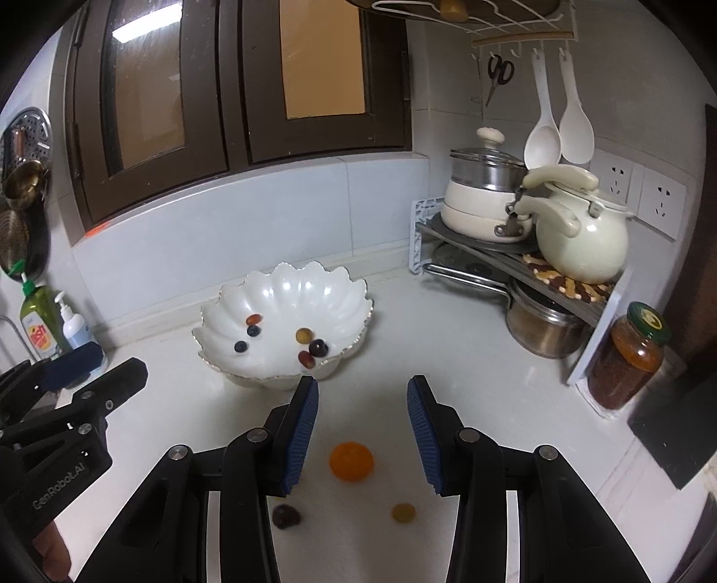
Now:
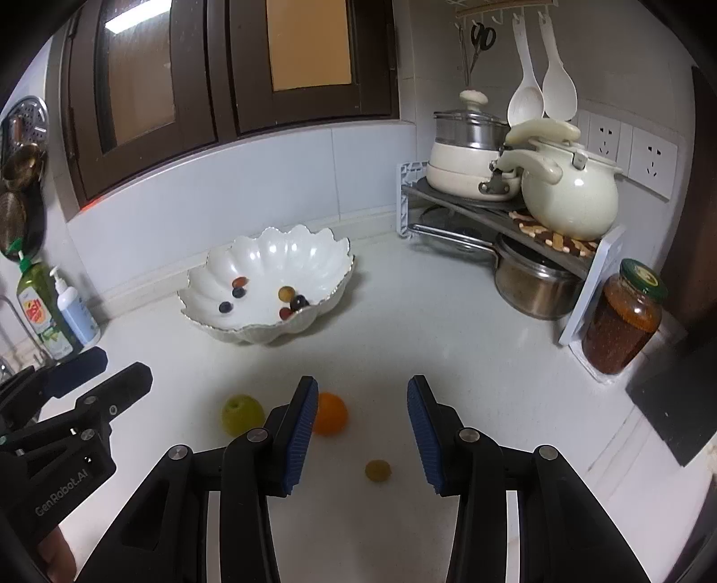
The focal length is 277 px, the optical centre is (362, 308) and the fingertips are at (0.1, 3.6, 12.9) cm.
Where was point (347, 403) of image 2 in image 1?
[372, 451]
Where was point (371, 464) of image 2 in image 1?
[396, 507]
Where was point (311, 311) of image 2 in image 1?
[335, 361]
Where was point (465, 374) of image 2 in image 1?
[474, 405]
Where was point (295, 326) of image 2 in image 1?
[318, 374]
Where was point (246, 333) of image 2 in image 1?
[270, 383]
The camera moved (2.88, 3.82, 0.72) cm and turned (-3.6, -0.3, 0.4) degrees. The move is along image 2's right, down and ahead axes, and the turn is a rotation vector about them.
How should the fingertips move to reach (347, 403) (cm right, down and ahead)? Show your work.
In image 1: (372, 451)
Lens distortion: too large to triangulate
Depth ≈ 29.0 cm
Right of the camera ≈ -1.7 cm
Down from the camera ≈ 10.5 cm
From the fingertips = (right, down, depth) − fingertips = (-1.7, 10.5, 29.0) − (0.1, 3.6, 12.9) = (-1.8, 6.9, 16.1) cm
Would closing now pinch that exact spot? no
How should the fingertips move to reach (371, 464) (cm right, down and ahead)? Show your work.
In image 1: (396, 507)
Lens distortion: too large to triangulate
Depth ≈ 22.0 cm
Right of the camera ≈ 0.7 cm
Down from the camera ≈ 14.0 cm
From the fingertips = (right, down, depth) − fingertips = (0.7, 14.0, 22.0) − (0.1, 3.6, 12.9) = (0.6, 10.4, 9.1) cm
Would closing now pinch that exact spot? no
